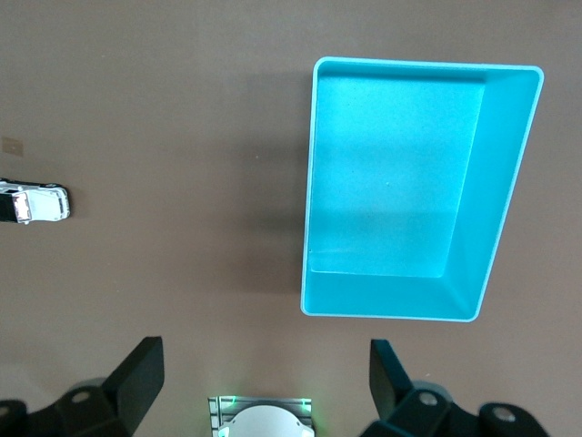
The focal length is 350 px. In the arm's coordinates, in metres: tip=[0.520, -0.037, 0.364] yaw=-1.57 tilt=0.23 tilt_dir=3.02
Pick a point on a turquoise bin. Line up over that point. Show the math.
Turquoise bin: at (416, 143)
Spot straight below the gripper: (289, 176)
Error right in the image ≈ 0.178 m
Error up in the image ≈ 0.046 m
Image right, in the arm's axes = (cos(yaw), sin(yaw)) = (cos(-1.57), sin(-1.57)) = (0.001, -1.000)
Image up, in the arm's axes = (-sin(yaw), cos(yaw)) = (1.000, 0.001)
Move = error right × image right + error up × image up = 0.178 × (0.001, -1.000) + 0.046 × (1.000, 0.001) = (0.046, -0.178) m
New position = tip + move = (0.520, -0.037) + (0.046, -0.178) = (0.566, -0.215) m
Distance to move = √(0.046² + (-0.178)²) = 0.184 m
Already lined up (within 0.02 m)? 0.184 ≥ 0.02, so no
